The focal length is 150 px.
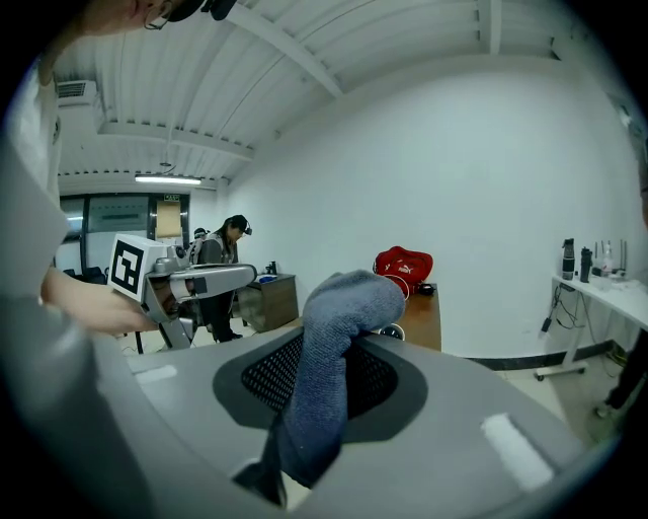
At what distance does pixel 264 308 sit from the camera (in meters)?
1.572

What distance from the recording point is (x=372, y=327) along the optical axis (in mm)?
83

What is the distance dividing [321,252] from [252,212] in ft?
5.418

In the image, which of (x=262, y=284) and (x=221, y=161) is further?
(x=221, y=161)

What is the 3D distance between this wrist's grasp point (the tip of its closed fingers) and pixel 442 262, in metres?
1.223

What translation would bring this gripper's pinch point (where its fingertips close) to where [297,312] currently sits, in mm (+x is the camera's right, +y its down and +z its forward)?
(-355, 726, 1862)

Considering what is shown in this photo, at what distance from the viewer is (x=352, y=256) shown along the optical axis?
1.422 meters

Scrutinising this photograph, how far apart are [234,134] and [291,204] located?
65.35 inches

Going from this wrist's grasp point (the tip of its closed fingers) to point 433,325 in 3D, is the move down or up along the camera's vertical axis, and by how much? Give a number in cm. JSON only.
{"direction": "down", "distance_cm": 22.2}

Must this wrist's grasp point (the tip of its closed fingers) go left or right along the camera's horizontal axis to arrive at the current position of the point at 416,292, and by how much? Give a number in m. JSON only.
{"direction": "right", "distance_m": 0.601}

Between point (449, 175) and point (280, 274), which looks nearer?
point (449, 175)

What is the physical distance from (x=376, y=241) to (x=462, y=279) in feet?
2.414

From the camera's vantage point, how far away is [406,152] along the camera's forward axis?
1.017m

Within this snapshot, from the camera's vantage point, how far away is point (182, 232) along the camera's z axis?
9.595 feet

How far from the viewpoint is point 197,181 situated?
230.8cm

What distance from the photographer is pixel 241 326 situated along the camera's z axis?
2.056 meters

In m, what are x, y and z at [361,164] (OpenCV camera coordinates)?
(0.347, -0.827, 1.263)

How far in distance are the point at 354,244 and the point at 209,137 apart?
277.6cm

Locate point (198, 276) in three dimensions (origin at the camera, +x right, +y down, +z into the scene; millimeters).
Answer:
(-139, 24, 142)

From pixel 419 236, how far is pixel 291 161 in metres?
1.780

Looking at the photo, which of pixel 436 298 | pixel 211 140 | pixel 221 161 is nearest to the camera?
pixel 436 298

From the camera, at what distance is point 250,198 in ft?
8.242

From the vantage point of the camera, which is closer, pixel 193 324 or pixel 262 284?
pixel 193 324

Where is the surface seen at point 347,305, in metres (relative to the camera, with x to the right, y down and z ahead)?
(0.013, 0.029, 0.083)

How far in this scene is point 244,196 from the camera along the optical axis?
265.7cm

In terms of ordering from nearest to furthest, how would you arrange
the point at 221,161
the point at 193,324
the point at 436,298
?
the point at 193,324, the point at 436,298, the point at 221,161

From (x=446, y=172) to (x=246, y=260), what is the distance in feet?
10.046
